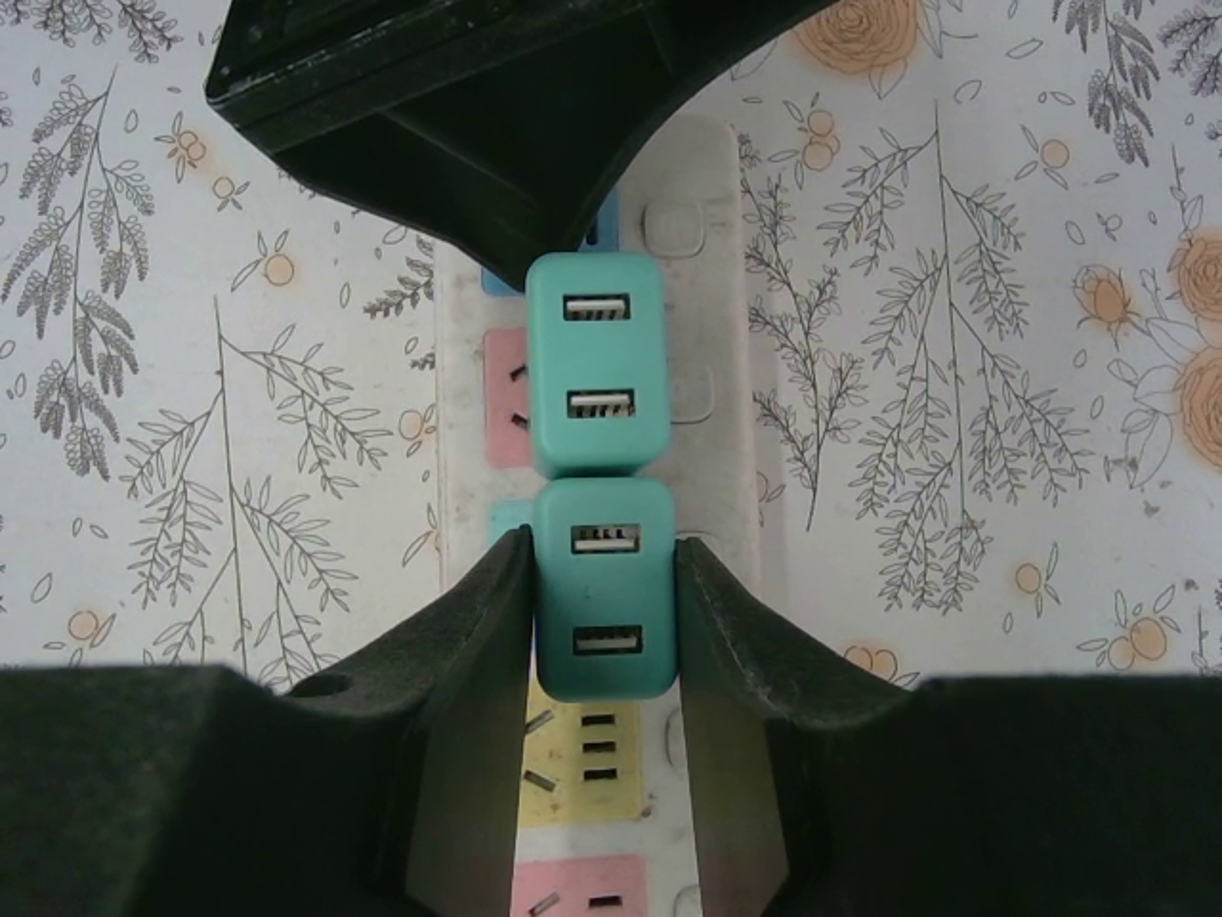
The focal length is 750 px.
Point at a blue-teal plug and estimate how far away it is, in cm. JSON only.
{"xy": [604, 530], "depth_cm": 13.5}
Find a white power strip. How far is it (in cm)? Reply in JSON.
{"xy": [680, 209], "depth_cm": 18.9}
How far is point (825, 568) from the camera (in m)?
0.22
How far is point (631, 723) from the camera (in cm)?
17.4
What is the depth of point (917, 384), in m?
0.22
